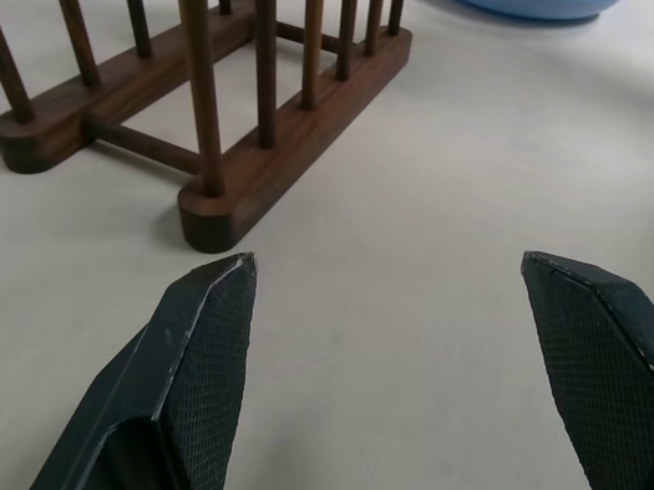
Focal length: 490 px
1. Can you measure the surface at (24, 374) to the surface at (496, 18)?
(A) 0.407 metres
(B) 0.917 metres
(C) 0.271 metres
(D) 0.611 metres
(A) 0.407 metres
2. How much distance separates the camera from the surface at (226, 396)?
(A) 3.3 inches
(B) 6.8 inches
(A) 3.3 inches
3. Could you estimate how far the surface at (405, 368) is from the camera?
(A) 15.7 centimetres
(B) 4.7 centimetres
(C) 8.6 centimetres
(A) 15.7 centimetres
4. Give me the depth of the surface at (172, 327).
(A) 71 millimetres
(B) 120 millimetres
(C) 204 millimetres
(A) 71 millimetres
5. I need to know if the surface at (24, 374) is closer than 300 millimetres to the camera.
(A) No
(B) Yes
(B) Yes
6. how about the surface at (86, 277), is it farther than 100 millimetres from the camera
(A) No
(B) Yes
(B) Yes
